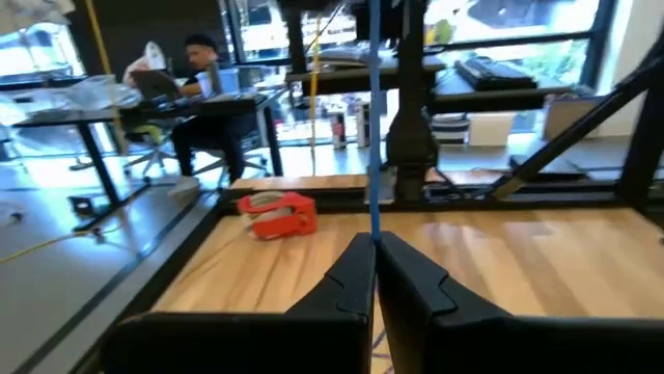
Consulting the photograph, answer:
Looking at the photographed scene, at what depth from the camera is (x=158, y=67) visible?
10.161ft

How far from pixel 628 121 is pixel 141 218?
3.991 metres

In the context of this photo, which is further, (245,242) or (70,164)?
(70,164)

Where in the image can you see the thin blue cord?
(372, 125)

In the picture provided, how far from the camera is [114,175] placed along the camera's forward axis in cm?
308.8

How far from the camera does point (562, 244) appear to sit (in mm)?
494

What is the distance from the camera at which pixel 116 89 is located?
2308 mm

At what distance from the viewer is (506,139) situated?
311.7cm

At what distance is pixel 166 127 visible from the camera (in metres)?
3.109

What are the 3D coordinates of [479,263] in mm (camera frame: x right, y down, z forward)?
(206, 103, 475)

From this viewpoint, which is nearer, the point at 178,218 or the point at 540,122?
the point at 178,218

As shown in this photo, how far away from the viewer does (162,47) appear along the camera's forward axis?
316.2 cm

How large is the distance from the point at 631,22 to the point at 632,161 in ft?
9.541

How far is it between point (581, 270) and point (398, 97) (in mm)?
352

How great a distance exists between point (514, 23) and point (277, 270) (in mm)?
3505

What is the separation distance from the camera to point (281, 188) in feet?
2.449

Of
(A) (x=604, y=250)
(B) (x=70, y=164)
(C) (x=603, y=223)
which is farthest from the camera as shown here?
(B) (x=70, y=164)

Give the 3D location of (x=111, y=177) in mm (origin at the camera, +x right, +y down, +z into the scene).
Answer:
(-1872, -113, 2791)
